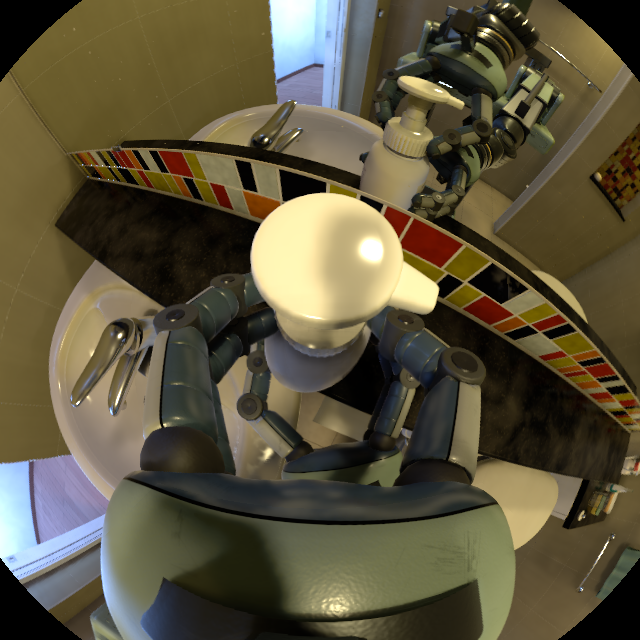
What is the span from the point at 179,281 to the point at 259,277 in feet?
0.793

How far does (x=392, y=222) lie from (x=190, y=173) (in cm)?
24.3

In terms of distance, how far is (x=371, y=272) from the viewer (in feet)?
0.217

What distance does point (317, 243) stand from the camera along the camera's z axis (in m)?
0.069

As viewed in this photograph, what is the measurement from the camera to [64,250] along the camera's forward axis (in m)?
0.351

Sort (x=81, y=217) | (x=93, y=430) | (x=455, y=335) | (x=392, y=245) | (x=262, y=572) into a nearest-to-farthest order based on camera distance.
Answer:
(x=262, y=572) < (x=392, y=245) < (x=455, y=335) < (x=81, y=217) < (x=93, y=430)

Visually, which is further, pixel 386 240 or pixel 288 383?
pixel 288 383

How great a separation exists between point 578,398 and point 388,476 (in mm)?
408

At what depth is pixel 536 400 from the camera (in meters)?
0.223

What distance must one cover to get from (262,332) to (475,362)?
99mm

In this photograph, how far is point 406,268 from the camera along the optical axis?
69 mm

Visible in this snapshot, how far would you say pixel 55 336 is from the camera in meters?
0.337

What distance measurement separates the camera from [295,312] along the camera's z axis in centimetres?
6.4

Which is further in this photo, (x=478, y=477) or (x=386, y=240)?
(x=478, y=477)

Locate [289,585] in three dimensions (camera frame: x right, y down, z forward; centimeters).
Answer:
(-0.3, 2.9, 1.5)

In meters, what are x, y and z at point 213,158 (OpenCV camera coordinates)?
(-0.109, -0.165, 0.190)

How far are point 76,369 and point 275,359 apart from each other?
62.9 cm

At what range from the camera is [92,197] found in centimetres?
30.1

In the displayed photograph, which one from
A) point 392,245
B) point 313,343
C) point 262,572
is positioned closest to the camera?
point 262,572

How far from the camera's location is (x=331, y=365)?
0.143m

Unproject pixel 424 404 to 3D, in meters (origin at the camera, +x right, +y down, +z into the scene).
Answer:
(0.034, 0.028, 0.070)

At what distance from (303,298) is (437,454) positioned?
0.177 ft
